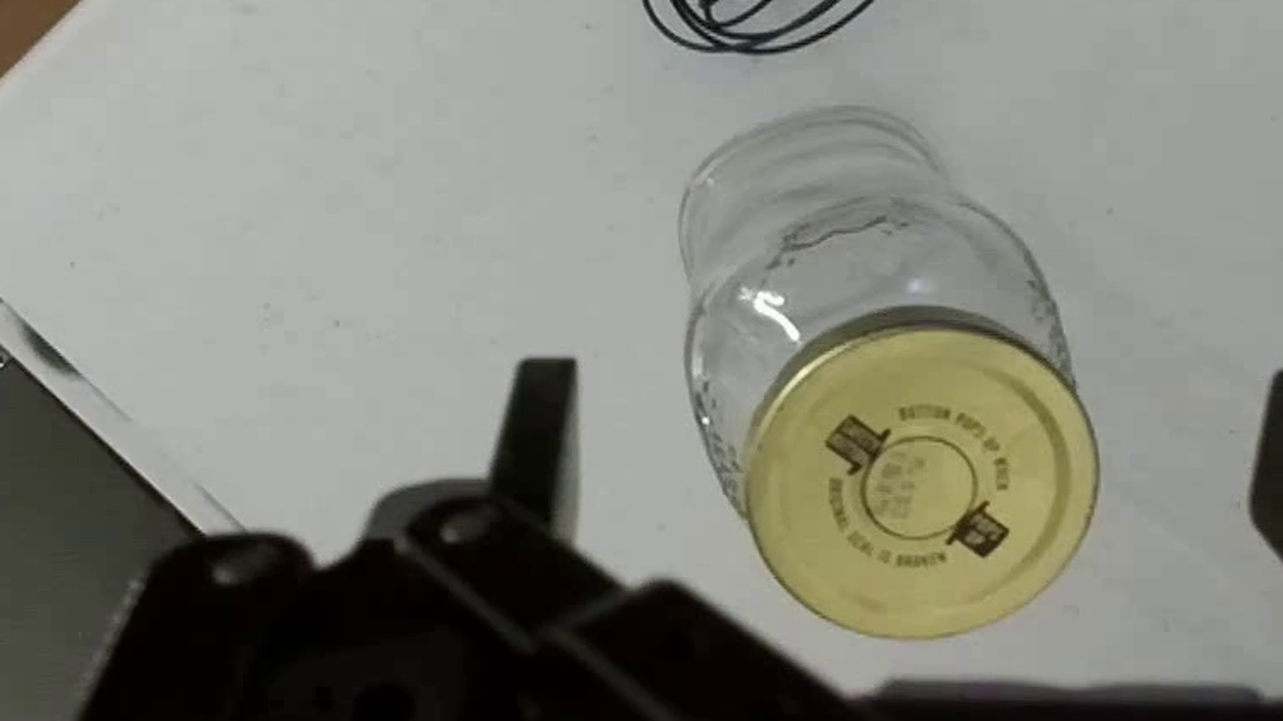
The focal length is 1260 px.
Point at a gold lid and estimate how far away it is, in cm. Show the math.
Position in the image: (920, 444)
Edges: (747, 476), (1095, 476)
Span in pixels = 1095 − 747 = 348 px
True span ≈ 6.4 cm
Distance from the camera = focal length × true span ÷ span in pixels = 1260 × 6.4 ÷ 348 = 23.2 cm
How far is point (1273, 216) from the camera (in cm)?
40.3
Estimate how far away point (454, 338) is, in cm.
41.5
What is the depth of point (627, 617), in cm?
9.4
